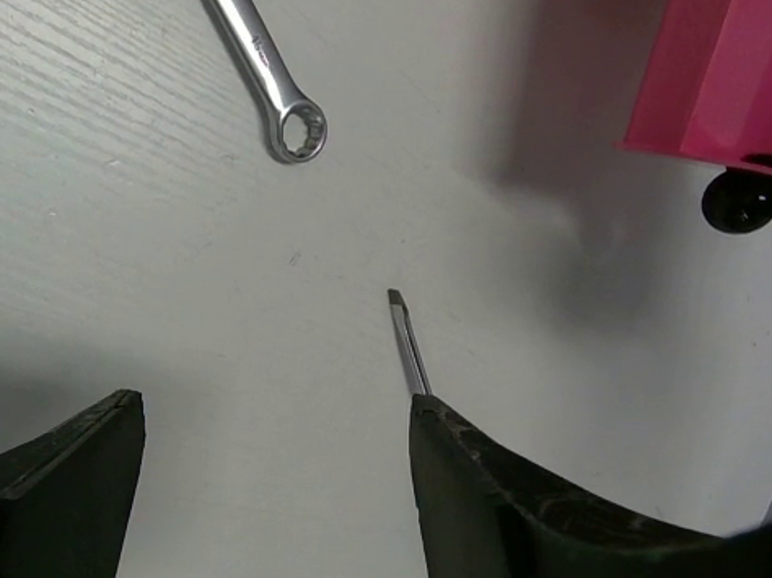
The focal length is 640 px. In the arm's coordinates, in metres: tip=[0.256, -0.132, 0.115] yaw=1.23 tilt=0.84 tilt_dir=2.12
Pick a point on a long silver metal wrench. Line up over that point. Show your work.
Long silver metal wrench: at (235, 25)
Spot straight below the gripper: (120, 319)
Error right in the image ≈ 0.045 m
Error up in the image ≈ 0.101 m
Image right, in the arm's axes = (cos(yaw), sin(yaw)) = (cos(1.23), sin(1.23)) = (0.334, 0.942)
Image up, in the arm's axes = (-sin(yaw), cos(yaw)) = (-0.942, 0.334)
Move = error right * image right + error up * image up = 0.045 * (0.334, 0.942) + 0.101 * (-0.942, 0.334) = (-0.080, 0.076) m
Target = tip + move = (0.256, -0.132) + (-0.080, 0.076) = (0.176, -0.056) m
Distance to move = sqrt((-0.080)^2 + 0.076^2) = 0.110 m
Lined up before the move (within 0.02 m)? 0.110 >= 0.02, so no
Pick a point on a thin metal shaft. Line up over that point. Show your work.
Thin metal shaft: at (404, 328)
Spot straight below the gripper: (120, 319)
Error right in the image ≈ 0.134 m
Error up in the image ≈ -0.022 m
Image right, in the arm's axes = (cos(yaw), sin(yaw)) = (cos(1.23), sin(1.23)) = (0.334, 0.942)
Image up, in the arm's axes = (-sin(yaw), cos(yaw)) = (-0.942, 0.334)
Move = error right * image right + error up * image up = 0.134 * (0.334, 0.942) + (-0.022) * (-0.942, 0.334) = (0.065, 0.119) m
Target = tip + move = (0.256, -0.132) + (0.065, 0.119) = (0.321, -0.013) m
Distance to move = sqrt(0.065^2 + 0.119^2) = 0.136 m
Lined up before the move (within 0.02 m)? 0.136 >= 0.02, so no
